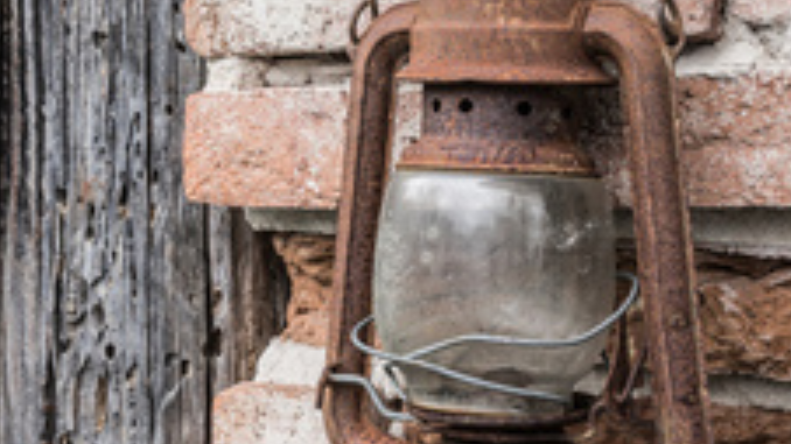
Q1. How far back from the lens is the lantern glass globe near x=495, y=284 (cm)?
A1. ~69.8 centimeters.

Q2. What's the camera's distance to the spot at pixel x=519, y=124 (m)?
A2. ~0.719 meters.

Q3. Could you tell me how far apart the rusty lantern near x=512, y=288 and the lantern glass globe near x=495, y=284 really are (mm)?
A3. ~6 millimeters.

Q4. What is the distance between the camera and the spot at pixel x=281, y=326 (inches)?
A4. ~36.1 inches.

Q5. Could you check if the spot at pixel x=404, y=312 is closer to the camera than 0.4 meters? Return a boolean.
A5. False

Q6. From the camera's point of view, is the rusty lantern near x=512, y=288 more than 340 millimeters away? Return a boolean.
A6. True

